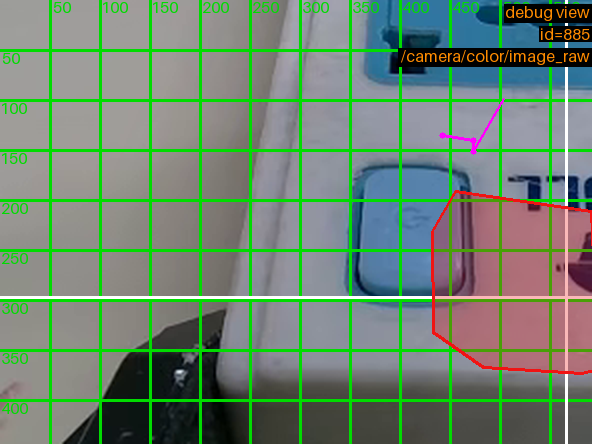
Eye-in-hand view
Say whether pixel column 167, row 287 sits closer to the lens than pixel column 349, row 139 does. no
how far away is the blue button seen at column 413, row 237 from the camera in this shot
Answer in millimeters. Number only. 81
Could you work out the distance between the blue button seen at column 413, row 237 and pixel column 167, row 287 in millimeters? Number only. 56
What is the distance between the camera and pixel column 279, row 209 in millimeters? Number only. 87
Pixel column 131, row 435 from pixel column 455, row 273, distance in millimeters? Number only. 33
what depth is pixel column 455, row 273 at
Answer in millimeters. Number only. 77
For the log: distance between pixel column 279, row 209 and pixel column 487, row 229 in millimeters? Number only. 22
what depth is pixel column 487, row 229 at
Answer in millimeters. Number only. 81
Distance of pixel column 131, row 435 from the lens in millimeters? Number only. 68
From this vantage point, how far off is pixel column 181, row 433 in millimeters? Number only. 70
